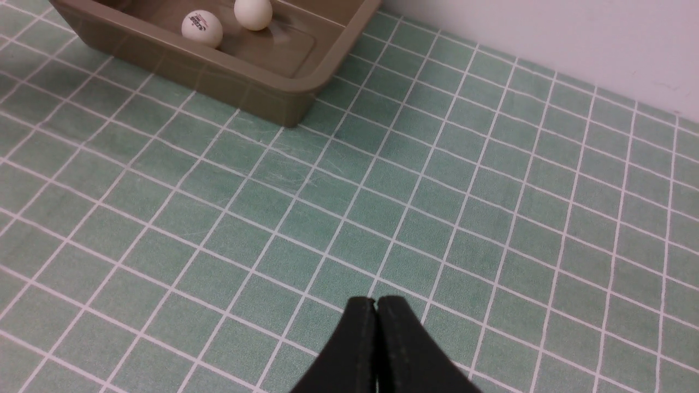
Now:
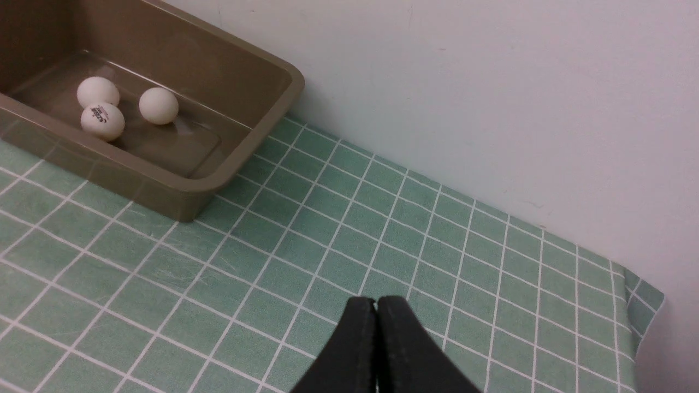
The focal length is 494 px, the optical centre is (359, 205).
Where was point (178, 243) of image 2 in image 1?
[285, 147]
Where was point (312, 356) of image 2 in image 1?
[424, 253]
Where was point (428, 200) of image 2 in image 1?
[542, 89]
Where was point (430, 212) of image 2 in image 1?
[544, 102]
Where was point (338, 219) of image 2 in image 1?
[442, 116]
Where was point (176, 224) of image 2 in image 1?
[281, 129]
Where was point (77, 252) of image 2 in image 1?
[195, 159]
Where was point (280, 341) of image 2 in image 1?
[391, 239]
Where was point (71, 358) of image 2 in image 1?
[201, 255]
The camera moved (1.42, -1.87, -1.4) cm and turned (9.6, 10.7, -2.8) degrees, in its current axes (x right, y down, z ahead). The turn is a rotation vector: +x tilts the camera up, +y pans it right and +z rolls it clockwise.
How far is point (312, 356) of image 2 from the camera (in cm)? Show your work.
In image 1: (424, 253)
Lens distortion: small
With the camera's turn undone = (424, 253) rotated by (-9.6, -10.7, 2.8) degrees = (327, 339)
Shift in y = 339 - 356 = -17 px
Pixels from centre = 339 - 205 = 134 px
Depth = (focal length * move down - pixels from centre * move ahead) / shift = (494 * (-1.87) - 134 * (-1.4)) / (-17) = (-923.78 - (-187.6)) / (-17) = -736.18 / (-17) = 43.3 cm
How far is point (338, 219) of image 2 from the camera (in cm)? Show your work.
In image 1: (442, 116)
Lens distortion: small
With the camera's turn undone = (442, 116) rotated by (-9.6, -10.7, 2.8) degrees = (350, 202)
Shift in y = 202 - 219 = -17 px
Pixels from centre = 202 - 205 = -3 px
Depth = (focal length * move down - pixels from centre * move ahead) / shift = (494 * (-1.87) - (-3) * (-1.4)) / (-17) = (-923.78 - 4.2) / (-17) = -927.98 / (-17) = 54.6 cm
